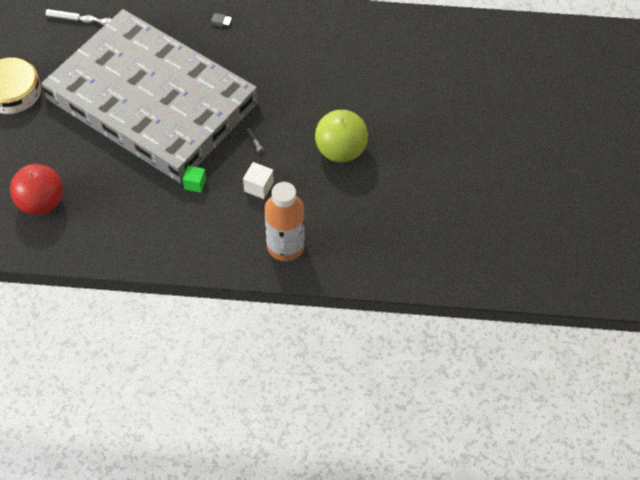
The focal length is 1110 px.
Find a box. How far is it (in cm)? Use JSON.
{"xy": [151, 94], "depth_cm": 161.7}
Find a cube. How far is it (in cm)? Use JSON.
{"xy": [258, 180], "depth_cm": 154.8}
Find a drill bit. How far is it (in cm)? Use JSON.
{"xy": [75, 17], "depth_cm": 172.9}
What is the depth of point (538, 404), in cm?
227.1
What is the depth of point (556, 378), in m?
2.30
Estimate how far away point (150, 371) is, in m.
2.30
